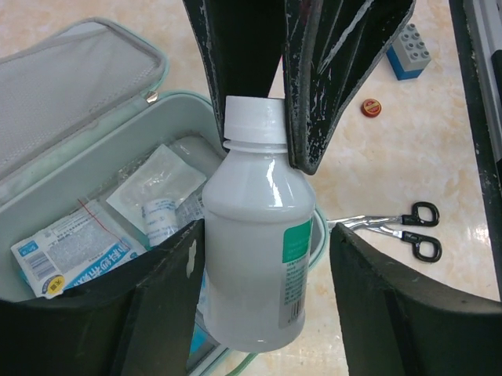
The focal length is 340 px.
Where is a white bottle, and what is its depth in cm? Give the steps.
Position in the image: (258, 195)
Edges: (250, 352), (264, 98)
Apparent span = √((264 − 250)² + (352 − 98)²) = 254 px
Real span ≈ 9.8 cm
Depth = focal length × real span ÷ apparent span = 340 × 9.8 ÷ 254 = 13.1 cm
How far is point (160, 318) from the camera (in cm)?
8.7
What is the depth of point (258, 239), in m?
0.121
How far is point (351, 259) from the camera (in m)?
0.109
